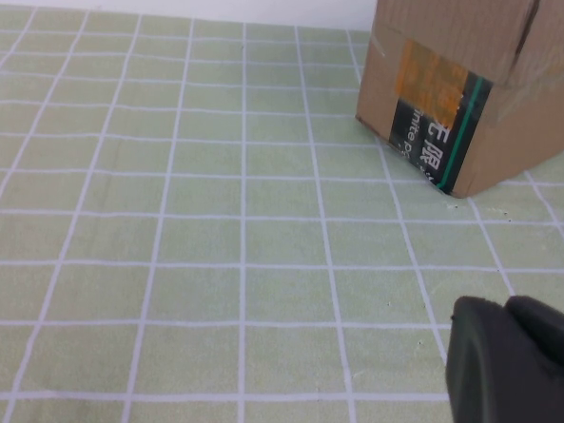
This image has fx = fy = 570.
The cardboard box at (471, 76) is more remote from the camera than the spot at pixel (229, 413) by 8 cm.
The spot at pixel (367, 154) appears at a camera distance of 43 cm.
distance from the spot at pixel (555, 39) to the cardboard box at (471, 76) is roughly 5 cm
Between the spot at pixel (271, 183) and the spot at pixel (225, 57), the lens is nearest to the spot at pixel (271, 183).
The image puts the spot at pixel (555, 39) at a depth of 34 cm.
Between the spot at pixel (432, 299) and the spot at pixel (405, 102), the distance is 15 cm.
Of the spot at pixel (405, 102) and the spot at pixel (432, 299), the lower depth value goes to the spot at pixel (432, 299).
The real-world distance between the spot at pixel (367, 154) and the spot at pixel (225, 57) is approximately 20 cm.
